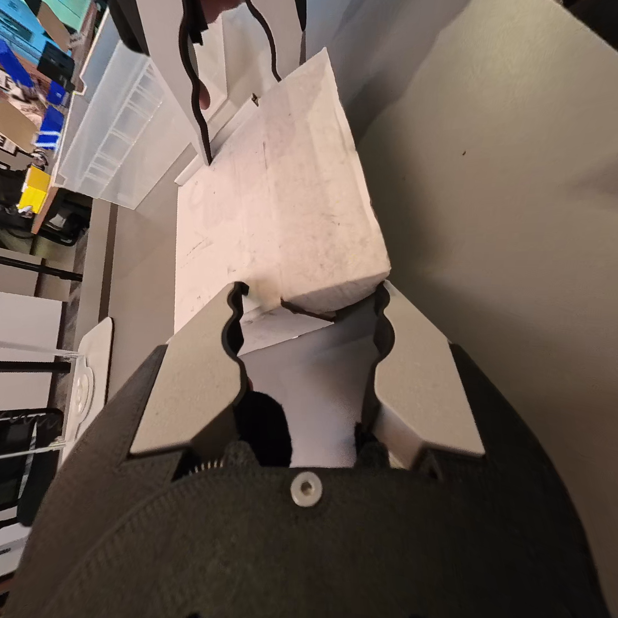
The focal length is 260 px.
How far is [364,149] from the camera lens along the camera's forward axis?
0.582ft

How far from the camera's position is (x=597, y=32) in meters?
0.117

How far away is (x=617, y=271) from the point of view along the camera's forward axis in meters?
0.096

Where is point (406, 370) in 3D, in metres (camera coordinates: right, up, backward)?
(0.030, -0.019, -0.079)

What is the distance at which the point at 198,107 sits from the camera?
0.181m

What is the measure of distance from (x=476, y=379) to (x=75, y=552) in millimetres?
97

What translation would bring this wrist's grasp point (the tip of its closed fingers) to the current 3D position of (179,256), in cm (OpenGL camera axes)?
(-9.9, 2.5, -4.6)

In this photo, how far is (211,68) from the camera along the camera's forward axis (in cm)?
29.7

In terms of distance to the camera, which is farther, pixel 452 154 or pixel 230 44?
pixel 230 44

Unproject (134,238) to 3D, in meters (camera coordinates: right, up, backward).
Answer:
(-0.286, 0.117, -0.426)

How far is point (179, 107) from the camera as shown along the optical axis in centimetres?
17.4

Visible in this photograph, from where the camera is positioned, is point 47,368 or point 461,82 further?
point 47,368

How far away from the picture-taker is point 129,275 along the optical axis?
1.341 feet

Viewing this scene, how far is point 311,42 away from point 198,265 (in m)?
0.235

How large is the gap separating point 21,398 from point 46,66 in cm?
356.6

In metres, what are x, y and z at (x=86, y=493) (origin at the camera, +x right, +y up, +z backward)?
(-0.045, -0.037, -0.052)

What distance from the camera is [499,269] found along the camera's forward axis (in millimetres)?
119

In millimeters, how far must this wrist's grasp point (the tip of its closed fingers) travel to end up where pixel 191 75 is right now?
152

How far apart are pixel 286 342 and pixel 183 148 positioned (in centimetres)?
34.8

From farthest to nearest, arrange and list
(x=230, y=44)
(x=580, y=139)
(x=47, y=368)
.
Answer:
(x=47, y=368)
(x=230, y=44)
(x=580, y=139)

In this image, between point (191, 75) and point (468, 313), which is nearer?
point (468, 313)

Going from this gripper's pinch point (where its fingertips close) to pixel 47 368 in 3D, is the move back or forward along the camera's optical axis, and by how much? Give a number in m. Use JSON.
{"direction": "forward", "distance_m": 1.381}

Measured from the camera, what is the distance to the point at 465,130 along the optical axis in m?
0.139

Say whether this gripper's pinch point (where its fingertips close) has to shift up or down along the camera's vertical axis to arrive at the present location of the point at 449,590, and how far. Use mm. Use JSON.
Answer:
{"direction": "down", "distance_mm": 57}

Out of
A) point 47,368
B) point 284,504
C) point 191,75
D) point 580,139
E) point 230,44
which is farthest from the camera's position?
point 47,368

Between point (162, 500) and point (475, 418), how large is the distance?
0.072m

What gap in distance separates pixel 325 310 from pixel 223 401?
0.274ft
